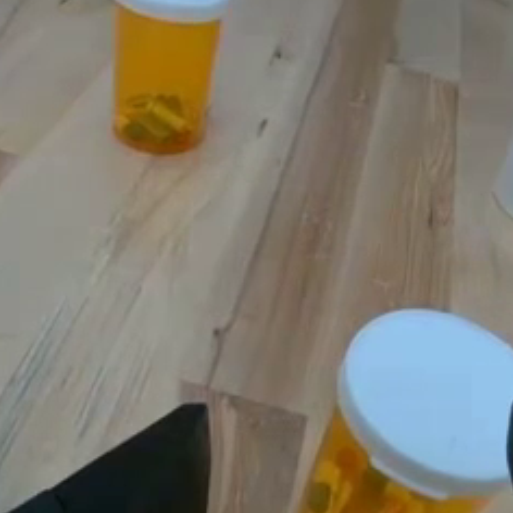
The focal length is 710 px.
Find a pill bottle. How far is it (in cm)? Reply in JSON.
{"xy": [411, 470], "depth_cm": 14.2}
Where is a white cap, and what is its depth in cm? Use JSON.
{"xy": [435, 379], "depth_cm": 15.5}
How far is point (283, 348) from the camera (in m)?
0.243
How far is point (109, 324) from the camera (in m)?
0.234
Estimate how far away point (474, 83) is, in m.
0.417
